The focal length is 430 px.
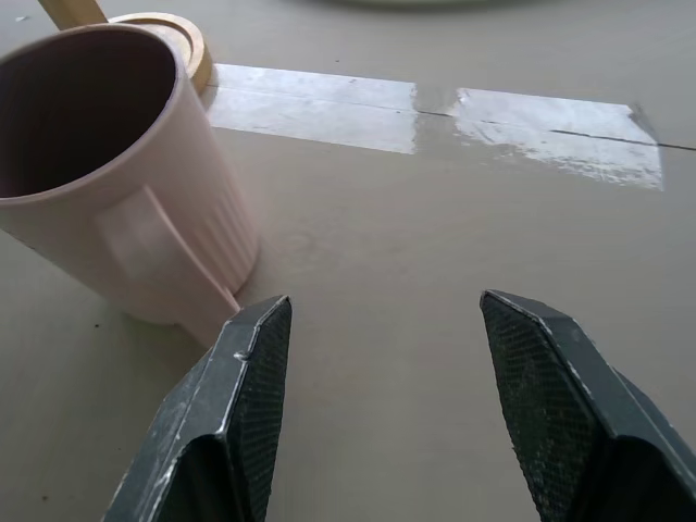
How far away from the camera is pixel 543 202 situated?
20.3cm

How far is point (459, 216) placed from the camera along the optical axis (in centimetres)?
20.2

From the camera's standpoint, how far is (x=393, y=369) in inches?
6.49

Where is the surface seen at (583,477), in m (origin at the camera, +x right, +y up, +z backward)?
(0.035, -0.032, -0.062)

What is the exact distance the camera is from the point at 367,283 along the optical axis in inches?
7.39

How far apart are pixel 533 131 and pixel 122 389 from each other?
0.769 ft

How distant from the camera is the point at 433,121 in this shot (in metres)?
0.240

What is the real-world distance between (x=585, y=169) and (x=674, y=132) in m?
0.055

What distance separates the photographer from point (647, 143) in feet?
0.711

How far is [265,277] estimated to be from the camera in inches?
7.63

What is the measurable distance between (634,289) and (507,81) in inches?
5.62

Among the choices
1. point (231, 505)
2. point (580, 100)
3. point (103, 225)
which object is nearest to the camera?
point (231, 505)

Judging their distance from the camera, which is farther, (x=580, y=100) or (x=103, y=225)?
(x=580, y=100)

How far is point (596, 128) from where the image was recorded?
0.226 m

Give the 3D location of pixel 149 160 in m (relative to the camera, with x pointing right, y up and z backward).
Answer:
(-0.054, 0.028, -0.119)

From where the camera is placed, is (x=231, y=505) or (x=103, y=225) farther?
(x=103, y=225)

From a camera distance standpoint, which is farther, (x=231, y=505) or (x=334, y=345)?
(x=334, y=345)

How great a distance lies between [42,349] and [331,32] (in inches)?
10.08

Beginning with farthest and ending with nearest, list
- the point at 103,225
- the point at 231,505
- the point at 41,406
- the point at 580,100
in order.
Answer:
the point at 580,100 > the point at 41,406 > the point at 103,225 > the point at 231,505

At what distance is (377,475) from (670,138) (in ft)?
0.718

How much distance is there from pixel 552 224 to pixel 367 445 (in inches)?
5.06

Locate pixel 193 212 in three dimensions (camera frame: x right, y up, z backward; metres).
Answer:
(-0.049, 0.016, -0.140)

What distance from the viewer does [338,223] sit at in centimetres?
20.7
